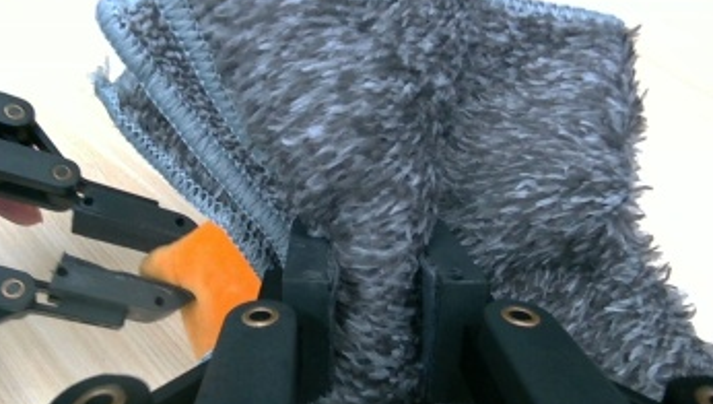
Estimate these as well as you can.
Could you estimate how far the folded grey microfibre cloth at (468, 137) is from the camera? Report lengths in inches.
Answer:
Roughly 5.0 in.
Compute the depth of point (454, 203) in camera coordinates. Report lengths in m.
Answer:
Roughly 0.117 m.
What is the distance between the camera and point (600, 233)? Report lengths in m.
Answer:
Roughly 0.115 m.
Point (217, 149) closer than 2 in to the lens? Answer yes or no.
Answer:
No.
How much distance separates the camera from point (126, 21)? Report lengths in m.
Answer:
Roughly 0.086 m.
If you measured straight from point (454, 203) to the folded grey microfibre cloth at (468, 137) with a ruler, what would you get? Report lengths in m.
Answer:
Roughly 0.022 m.
